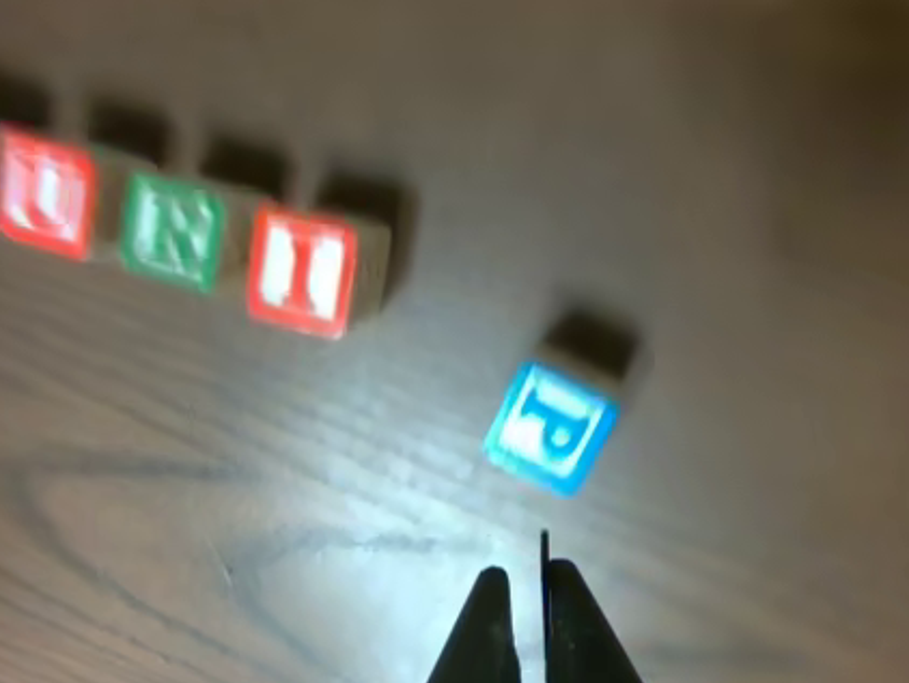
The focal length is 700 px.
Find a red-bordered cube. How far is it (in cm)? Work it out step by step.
Pixel: (46, 186)
Edges: (38, 246), (49, 143)
Span in the image = √((49 - 38)² + (246 - 143)²) = 104 px
Real span ≈ 3.0 cm
Distance from the camera = focal length · real span / span in the image = 700 · 3.0 / 104 = 20.2 cm
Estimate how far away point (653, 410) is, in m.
0.218
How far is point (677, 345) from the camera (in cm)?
21.3
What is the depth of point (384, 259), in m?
0.217
